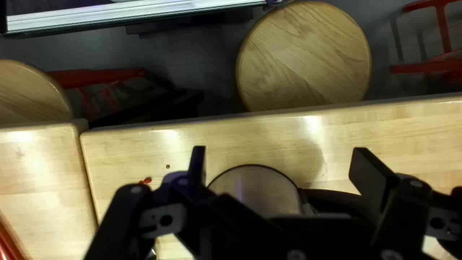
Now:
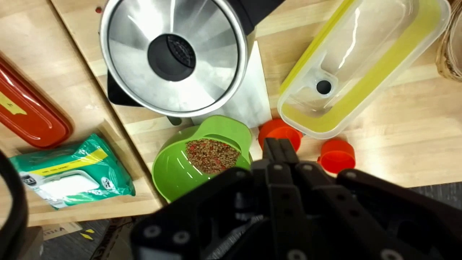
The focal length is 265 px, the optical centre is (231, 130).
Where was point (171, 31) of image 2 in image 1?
out of view
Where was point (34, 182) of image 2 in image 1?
out of view
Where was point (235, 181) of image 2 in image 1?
on the gripper
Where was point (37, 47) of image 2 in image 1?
[54, 225]
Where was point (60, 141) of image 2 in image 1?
out of view
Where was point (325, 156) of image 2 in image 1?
out of view
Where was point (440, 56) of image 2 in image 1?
out of view
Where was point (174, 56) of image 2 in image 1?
out of view
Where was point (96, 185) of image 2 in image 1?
out of view
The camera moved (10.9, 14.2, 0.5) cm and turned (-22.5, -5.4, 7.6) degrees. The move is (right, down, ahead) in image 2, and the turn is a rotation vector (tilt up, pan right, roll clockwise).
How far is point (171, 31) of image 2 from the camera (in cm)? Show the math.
In image 1: out of view, so can't triangulate
Depth: about 19.2 cm
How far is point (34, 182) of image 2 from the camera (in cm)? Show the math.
In image 1: out of view, so can't triangulate
Depth: about 55.9 cm
